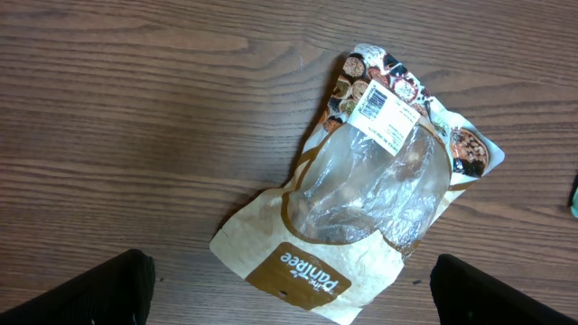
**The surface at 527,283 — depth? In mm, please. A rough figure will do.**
300

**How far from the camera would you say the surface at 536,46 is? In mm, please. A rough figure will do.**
279

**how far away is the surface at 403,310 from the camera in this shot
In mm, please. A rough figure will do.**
289

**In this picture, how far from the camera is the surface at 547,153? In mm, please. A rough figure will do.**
289

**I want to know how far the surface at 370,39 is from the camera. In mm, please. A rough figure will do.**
262

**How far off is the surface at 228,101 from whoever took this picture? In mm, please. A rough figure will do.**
255

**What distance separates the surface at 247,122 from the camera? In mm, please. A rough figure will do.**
258

